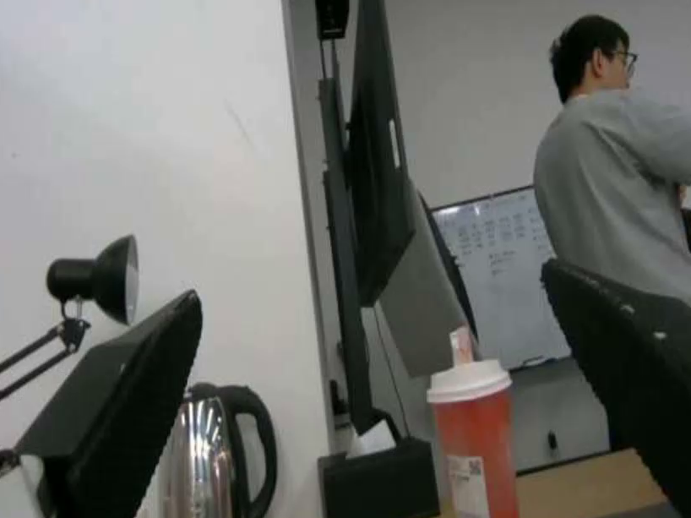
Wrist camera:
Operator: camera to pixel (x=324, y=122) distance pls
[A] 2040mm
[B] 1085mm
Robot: [B] 1085mm
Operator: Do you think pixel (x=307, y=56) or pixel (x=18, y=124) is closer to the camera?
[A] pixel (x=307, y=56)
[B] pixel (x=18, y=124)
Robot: [B] pixel (x=18, y=124)
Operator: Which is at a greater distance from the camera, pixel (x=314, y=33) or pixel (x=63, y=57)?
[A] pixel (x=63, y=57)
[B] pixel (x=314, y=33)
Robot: [B] pixel (x=314, y=33)
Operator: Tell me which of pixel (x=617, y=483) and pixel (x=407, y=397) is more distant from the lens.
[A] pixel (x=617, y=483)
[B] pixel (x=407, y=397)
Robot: [B] pixel (x=407, y=397)
